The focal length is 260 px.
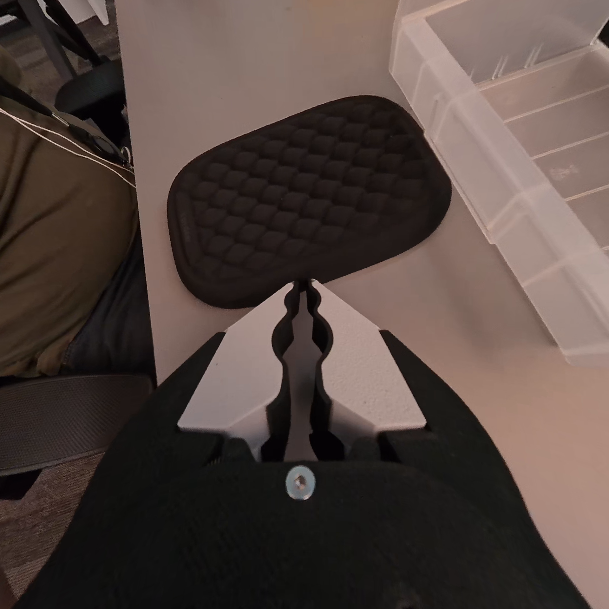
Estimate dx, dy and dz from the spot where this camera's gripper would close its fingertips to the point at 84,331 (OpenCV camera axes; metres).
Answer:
(-0.256, 0.044, 0.145)

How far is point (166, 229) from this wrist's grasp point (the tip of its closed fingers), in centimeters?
11.9

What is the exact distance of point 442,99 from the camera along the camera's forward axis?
133mm

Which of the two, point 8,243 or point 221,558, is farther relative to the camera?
point 8,243

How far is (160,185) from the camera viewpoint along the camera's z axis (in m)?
0.208

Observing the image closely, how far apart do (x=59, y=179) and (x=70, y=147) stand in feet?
0.141

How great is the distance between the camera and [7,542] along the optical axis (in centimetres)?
84.0

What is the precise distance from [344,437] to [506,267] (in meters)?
0.142

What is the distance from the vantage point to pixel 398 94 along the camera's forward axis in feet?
0.653

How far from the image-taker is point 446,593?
0.038 metres

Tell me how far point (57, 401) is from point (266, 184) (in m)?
0.323

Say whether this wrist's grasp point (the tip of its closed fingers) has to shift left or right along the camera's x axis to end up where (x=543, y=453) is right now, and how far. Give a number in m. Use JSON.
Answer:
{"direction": "right", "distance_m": 0.113}

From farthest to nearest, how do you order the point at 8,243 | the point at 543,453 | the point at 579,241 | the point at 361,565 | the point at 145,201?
the point at 8,243, the point at 145,201, the point at 543,453, the point at 579,241, the point at 361,565

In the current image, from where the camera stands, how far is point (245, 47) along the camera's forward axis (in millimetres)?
246

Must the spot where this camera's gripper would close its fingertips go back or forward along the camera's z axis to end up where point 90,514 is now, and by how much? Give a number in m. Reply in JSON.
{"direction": "back", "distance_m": 0.105}

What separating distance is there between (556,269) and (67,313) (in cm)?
41.0

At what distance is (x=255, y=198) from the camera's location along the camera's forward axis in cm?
16.8

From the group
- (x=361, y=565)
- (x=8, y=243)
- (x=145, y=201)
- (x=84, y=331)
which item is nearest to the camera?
(x=361, y=565)

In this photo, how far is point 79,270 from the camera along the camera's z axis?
287mm

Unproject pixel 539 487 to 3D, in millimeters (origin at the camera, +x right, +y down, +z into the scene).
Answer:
(107, 83, 116)

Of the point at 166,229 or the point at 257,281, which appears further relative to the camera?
the point at 166,229

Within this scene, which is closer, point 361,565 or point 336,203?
point 361,565

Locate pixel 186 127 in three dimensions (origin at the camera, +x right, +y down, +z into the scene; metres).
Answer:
(-0.104, -0.155, 0.224)

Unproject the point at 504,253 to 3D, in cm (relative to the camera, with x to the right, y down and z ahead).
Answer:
(9.5, -2.4, 12.2)

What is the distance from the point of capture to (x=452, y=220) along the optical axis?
0.528 feet

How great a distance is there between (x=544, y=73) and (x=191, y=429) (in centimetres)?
30.2

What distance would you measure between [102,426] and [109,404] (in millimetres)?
21
